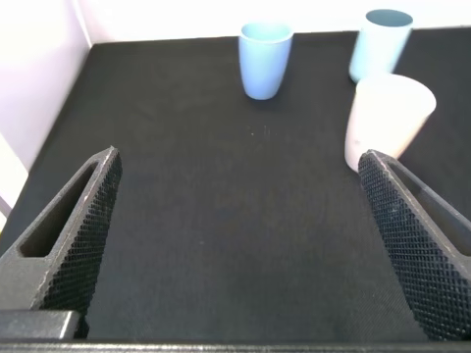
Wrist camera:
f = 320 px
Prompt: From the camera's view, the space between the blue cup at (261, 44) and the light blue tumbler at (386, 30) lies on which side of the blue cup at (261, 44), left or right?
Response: right

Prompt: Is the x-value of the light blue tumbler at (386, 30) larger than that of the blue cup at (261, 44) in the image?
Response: yes

